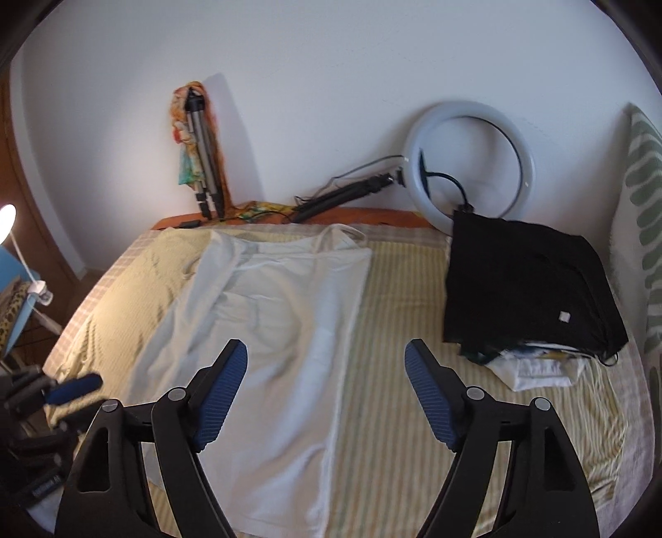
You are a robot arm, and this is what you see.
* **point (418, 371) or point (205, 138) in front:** Point (418, 371).
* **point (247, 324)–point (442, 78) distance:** 496 millimeters.
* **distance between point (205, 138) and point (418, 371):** 545 millimeters.
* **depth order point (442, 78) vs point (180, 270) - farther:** Point (180, 270).
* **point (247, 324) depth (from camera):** 312 millimeters.
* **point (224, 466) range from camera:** 182 millimeters.
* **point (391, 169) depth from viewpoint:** 438 millimeters.
